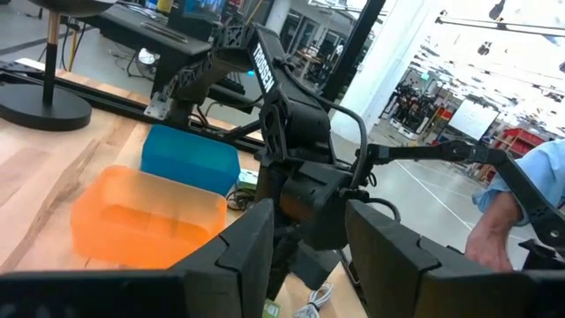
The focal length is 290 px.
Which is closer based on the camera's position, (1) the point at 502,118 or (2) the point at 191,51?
(2) the point at 191,51

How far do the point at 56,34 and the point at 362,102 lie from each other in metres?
3.469

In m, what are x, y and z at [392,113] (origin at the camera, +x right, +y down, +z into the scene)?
(1.718, -0.770, 4.564)

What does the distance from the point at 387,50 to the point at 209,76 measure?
331.3cm

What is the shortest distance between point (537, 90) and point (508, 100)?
29.9cm

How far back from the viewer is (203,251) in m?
0.065

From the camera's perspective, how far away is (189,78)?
0.623m

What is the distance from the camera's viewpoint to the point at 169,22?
1047mm

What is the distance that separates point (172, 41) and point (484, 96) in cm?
433.8

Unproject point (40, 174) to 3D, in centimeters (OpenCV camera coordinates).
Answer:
(-35.2, 1.8, 40.6)

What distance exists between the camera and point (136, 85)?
2577mm

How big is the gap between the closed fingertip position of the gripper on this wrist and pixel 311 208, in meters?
0.141

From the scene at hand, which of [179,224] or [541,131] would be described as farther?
[541,131]

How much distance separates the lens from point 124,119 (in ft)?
2.093

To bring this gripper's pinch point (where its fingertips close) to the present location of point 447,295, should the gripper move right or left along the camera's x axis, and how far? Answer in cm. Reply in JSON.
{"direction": "right", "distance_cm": 1.9}

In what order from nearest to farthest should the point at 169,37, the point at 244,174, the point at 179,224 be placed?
1. the point at 179,224
2. the point at 244,174
3. the point at 169,37

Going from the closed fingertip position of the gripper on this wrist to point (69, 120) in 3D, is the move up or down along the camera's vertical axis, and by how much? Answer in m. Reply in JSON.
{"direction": "up", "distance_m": 0.094}

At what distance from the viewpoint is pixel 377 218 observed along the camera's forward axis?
0.085 metres

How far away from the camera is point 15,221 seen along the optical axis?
13.18 inches

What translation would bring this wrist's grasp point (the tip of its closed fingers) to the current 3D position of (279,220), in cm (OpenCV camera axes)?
(-1.6, 4.1, 18.4)

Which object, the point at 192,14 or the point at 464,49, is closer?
the point at 192,14

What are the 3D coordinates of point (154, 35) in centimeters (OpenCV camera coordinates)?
(-39.9, -38.7, 87.2)

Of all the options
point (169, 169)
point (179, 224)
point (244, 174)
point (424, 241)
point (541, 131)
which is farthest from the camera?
point (541, 131)

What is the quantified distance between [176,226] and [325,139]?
0.258 metres

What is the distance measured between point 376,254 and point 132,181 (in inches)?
17.63

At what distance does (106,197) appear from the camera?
15.57 inches

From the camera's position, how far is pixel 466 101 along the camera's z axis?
13.172 feet
